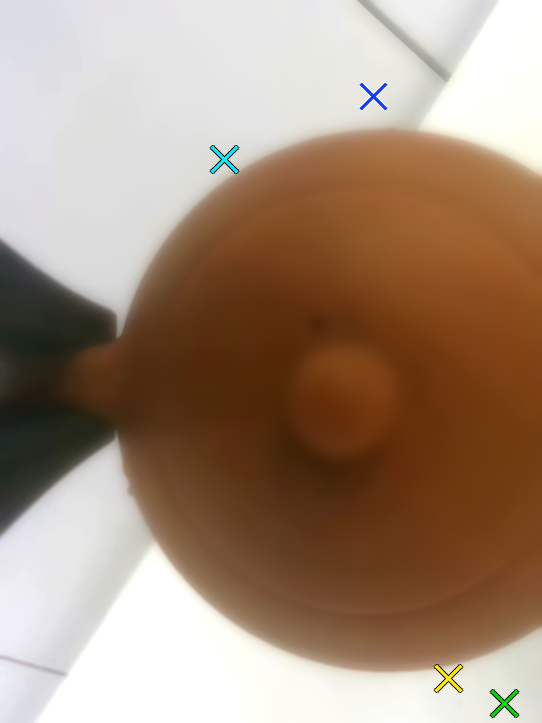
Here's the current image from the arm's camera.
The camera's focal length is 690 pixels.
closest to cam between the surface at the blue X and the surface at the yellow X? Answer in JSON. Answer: {"answer": "surface at the yellow X"}
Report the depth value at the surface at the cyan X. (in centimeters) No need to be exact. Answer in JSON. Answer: {"answer_cm": 38}
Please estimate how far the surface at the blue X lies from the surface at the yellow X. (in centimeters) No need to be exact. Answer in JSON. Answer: {"answer_cm": 29}
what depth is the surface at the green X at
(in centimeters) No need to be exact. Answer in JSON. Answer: {"answer_cm": 19}
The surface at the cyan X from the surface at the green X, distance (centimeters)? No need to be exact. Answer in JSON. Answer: {"answer_cm": 30}
